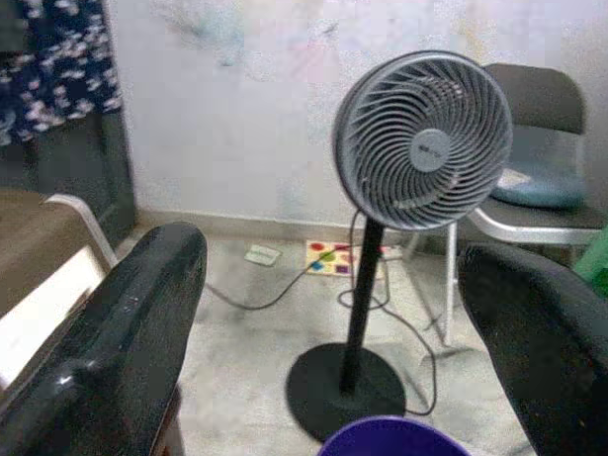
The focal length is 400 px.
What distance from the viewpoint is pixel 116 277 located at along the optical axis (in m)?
0.071

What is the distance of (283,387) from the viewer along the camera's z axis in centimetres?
97.7

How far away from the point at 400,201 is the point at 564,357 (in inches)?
20.92

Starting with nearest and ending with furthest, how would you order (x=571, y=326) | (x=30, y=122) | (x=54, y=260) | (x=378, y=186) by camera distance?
1. (x=571, y=326)
2. (x=54, y=260)
3. (x=378, y=186)
4. (x=30, y=122)

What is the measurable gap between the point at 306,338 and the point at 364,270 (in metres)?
0.419

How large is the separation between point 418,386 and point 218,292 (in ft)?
2.043

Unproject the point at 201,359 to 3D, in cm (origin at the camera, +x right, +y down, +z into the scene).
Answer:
(-26.2, 33.5, 102.4)

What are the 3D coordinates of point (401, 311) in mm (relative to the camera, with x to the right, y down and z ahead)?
(299, 254, 1217)

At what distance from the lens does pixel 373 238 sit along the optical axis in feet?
2.389

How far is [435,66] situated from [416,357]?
2.659 ft

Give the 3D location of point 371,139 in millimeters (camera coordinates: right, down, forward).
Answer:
(92, -120, 543)

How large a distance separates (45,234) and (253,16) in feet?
3.408

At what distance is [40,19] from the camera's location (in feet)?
2.673

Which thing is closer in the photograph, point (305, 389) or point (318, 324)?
point (305, 389)

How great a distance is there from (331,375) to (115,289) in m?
0.973

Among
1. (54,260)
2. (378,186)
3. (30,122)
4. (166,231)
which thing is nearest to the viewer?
(166,231)

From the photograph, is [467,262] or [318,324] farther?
[318,324]

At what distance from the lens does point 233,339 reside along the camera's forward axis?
1082mm

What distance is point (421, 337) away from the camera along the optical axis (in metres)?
1.139

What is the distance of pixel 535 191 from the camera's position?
1.013 m

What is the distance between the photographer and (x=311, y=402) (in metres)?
0.914

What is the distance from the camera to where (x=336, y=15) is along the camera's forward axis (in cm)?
112.1
